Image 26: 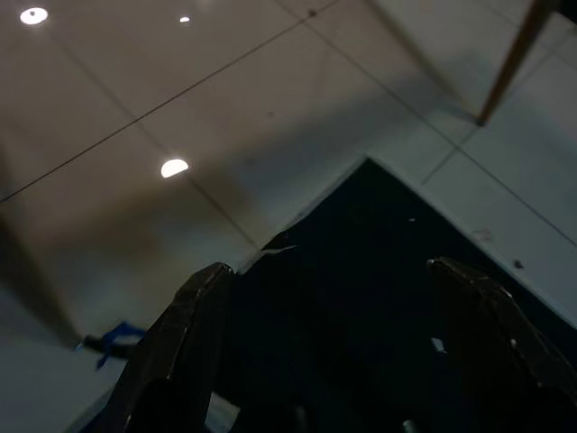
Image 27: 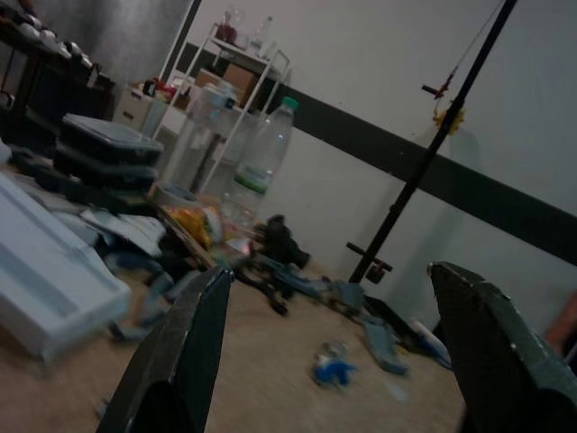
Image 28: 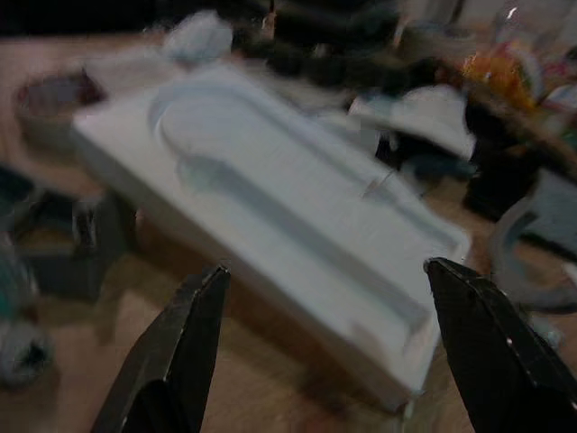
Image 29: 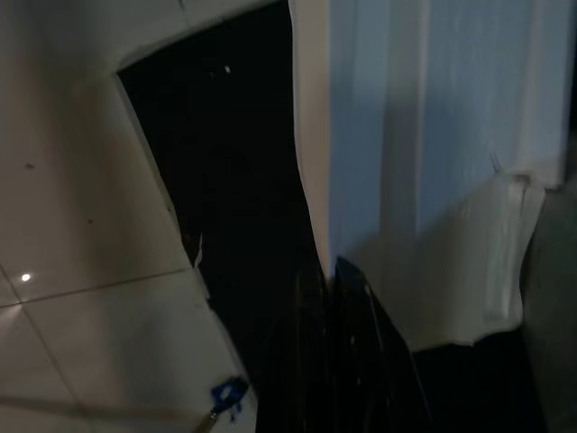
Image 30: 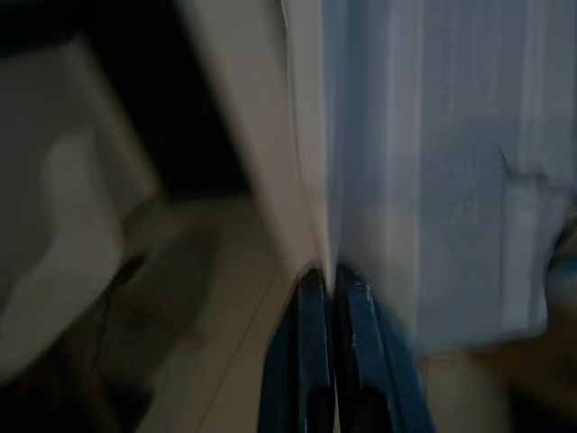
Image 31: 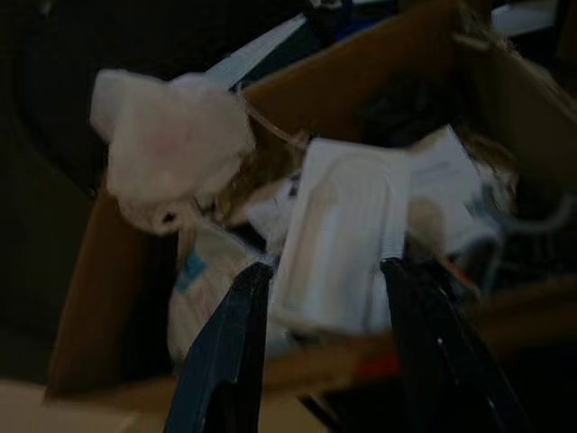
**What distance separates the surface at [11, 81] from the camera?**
Around 48.7 centimeters.

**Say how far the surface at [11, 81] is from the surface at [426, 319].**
I get 60.7 centimeters.

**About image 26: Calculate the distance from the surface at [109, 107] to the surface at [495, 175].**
107.4 centimeters or so.

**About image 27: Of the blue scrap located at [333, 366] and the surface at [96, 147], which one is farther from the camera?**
That's the surface at [96, 147].

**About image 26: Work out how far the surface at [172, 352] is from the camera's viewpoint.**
I'd say 7.1 centimeters.

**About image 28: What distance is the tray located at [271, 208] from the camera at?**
Close to 18.4 centimeters.

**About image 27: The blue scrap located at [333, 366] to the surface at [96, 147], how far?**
Just about 42.9 centimeters.

